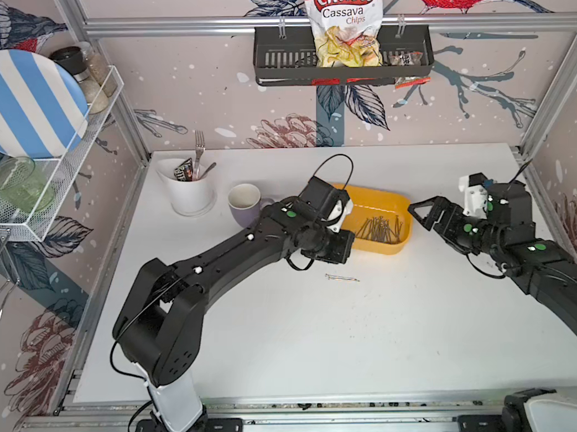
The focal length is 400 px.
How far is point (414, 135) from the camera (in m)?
1.24
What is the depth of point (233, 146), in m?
1.28
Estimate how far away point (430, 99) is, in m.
1.18
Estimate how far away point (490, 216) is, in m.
0.67
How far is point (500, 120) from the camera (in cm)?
123.0
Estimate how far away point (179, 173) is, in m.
1.06
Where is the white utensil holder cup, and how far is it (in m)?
(188, 196), 1.019 m
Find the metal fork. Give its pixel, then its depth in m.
(198, 136), 1.073 m
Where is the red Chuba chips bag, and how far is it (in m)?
(348, 33), 0.869 m
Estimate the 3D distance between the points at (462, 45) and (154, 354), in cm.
98.8
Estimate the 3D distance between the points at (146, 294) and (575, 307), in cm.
53.6
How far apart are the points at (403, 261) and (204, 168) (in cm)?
57.0
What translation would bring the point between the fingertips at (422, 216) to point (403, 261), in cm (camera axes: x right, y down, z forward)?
-0.5, 12.5, 16.3
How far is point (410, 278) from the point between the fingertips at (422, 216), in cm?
20.8
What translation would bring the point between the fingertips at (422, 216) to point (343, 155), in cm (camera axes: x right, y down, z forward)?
-17.1, -12.1, -9.4
